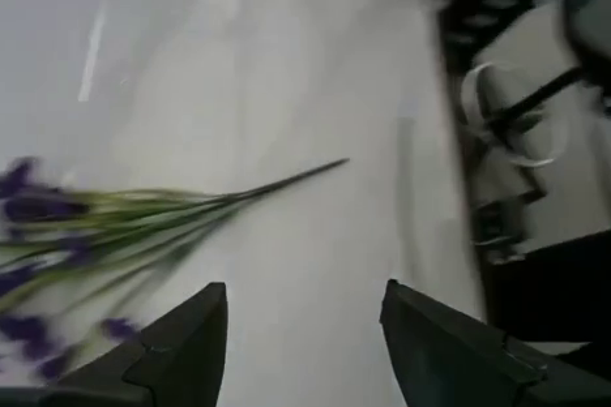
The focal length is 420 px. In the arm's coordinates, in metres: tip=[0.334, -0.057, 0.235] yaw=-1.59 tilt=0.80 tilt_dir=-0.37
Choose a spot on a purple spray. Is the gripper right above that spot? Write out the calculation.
Purple spray: at (58, 249)
Going straight down, the gripper lands at: (179, 365)
Gap right in the image ≈ -0.095 m
Gap up in the image ≈ 0.076 m
Image right, in the arm's axes = (cos(yaw), sin(yaw)) = (cos(-1.59), sin(-1.59)) = (-0.019, -1.000)
Image up, in the arm's axes = (-sin(yaw), cos(yaw)) = (1.000, -0.019)
Move = gap right × image right + gap up × image up = -0.095 × (-0.019, -1.000) + 0.076 × (1.000, -0.019) = (0.078, 0.094) m
Target = tip + move = (0.334, -0.057) + (0.078, 0.094) = (0.412, 0.037) m
Distance to move = √(0.078² + 0.094²) = 0.122 m
Lined up (within 0.02 m)? 0.122 ≥ 0.02, so no
